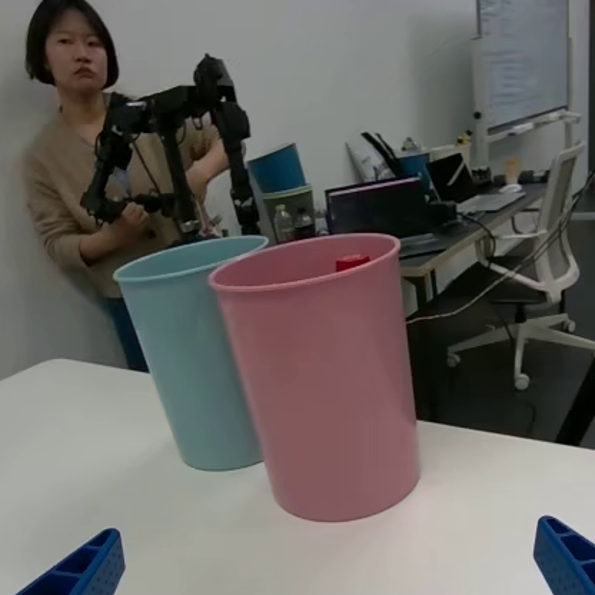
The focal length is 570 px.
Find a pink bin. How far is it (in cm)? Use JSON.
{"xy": [328, 386], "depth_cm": 43.9}
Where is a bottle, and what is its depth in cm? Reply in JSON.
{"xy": [282, 225], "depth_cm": 167.7}
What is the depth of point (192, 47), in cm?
183.8
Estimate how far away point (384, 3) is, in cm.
260.1
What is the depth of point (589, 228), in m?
4.232
